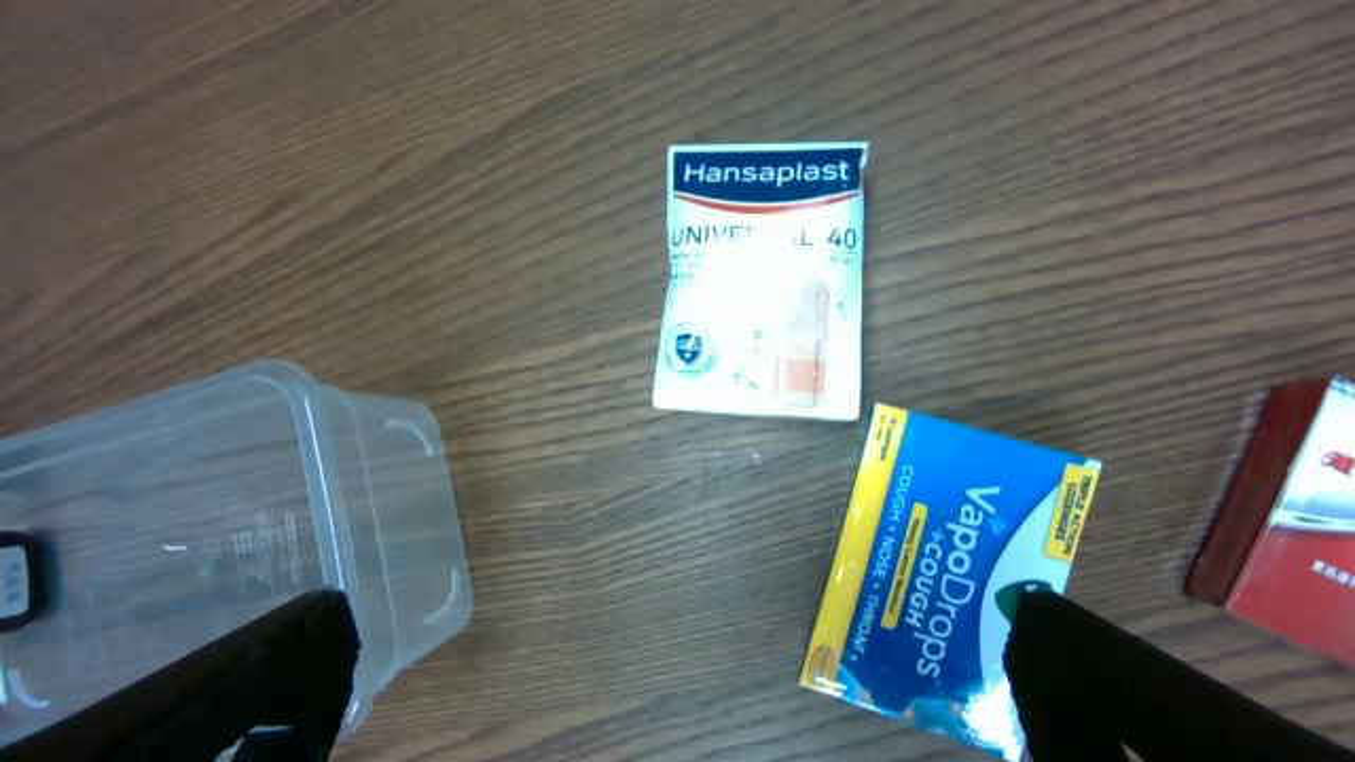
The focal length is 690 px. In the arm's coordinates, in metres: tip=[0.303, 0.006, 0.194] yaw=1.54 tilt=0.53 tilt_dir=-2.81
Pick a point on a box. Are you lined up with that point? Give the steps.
Box: pixel (970, 498)
Spot straight below the gripper: (770, 491)
Offset right in the image ≈ 0.074 m
Offset up in the image ≈ 0.001 m
Image right, in the arm's axes = (cos(yaw), sin(yaw)) = (cos(1.54), sin(1.54)) = (0.031, 1.000)
Image up, in the arm's axes = (-sin(yaw), cos(yaw)) = (-1.000, 0.031)
Move = offset right * image right + offset up * image up = 0.074 * (0.031, 1.000) + 0.001 * (-1.000, 0.031) = (0.001, 0.074) m
New position = tip + move = (0.303, 0.006) + (0.001, 0.074) = (0.304, 0.080) m
Length of the move = sqrt(0.001^2 + 0.074^2) = 0.074 m
Lined up (within 0.02 m)? 0.074 >= 0.02, so no
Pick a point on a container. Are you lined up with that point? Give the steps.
Container: pixel (242, 490)
Spot straight below the gripper: (770, 491)
Offset right in the image ≈ -0.271 m
Offset up in the image ≈ -0.006 m
Image right, in the arm's axes = (cos(yaw), sin(yaw)) = (cos(1.54), sin(1.54)) = (0.031, 1.000)
Image up, in the arm's axes = (-sin(yaw), cos(yaw)) = (-1.000, 0.031)
Move = offset right * image right + offset up * image up = -0.271 * (0.031, 1.000) + (-0.006) * (-1.000, 0.031) = (-0.002, -0.271) m
New position = tip + move = (0.303, 0.006) + (-0.002, -0.271) = (0.301, -0.265) m
Length of the move = sqrt((-0.002)^2 + (-0.271)^2) = 0.271 m
Lined up (within 0.02 m)? 0.271 >= 0.02, so no
